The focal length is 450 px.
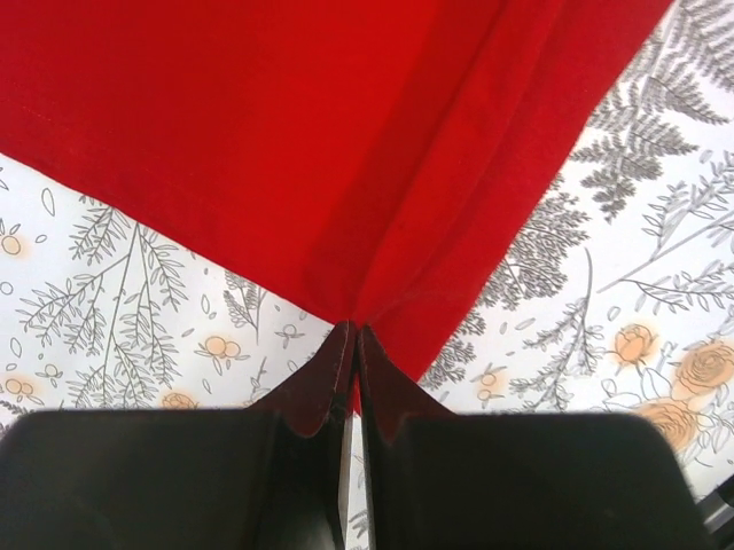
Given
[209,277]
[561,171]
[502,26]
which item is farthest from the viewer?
[209,277]

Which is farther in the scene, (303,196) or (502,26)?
(303,196)

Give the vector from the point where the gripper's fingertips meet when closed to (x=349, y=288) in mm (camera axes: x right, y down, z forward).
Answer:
(-2, -14, 46)

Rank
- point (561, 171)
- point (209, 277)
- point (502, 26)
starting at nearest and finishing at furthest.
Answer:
point (502, 26)
point (561, 171)
point (209, 277)

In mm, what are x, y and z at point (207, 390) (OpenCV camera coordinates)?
(-74, 55, 221)

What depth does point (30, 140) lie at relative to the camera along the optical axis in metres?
0.174

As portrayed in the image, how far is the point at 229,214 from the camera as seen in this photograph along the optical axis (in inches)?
7.24

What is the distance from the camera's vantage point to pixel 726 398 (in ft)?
0.708

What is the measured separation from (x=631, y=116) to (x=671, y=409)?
146 mm

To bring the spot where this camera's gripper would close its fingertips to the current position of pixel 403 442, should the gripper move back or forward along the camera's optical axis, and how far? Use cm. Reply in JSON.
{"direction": "back", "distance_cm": 11.5}

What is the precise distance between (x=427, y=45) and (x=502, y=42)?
1.04 inches

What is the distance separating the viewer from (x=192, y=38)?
0.158 metres

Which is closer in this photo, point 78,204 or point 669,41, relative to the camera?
point 669,41

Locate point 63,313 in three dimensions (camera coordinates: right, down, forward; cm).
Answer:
(-13.6, 1.6, 20.6)

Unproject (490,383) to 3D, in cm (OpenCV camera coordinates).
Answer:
(6.3, 5.0, 21.5)

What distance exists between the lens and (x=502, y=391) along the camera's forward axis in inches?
8.54

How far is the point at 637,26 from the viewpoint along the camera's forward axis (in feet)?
0.506

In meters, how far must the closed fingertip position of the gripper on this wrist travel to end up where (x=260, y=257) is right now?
0.064

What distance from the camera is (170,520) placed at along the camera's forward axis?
0.095 feet

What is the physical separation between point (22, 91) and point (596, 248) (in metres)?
0.234

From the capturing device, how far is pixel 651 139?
0.170m

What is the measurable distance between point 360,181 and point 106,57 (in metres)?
0.103

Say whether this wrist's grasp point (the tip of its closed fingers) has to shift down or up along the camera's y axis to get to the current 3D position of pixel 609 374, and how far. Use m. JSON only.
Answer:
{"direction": "down", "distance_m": 0.027}

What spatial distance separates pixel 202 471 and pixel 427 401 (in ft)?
0.190

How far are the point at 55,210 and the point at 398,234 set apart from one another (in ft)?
0.471

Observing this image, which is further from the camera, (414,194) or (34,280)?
(34,280)

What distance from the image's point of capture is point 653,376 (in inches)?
8.34
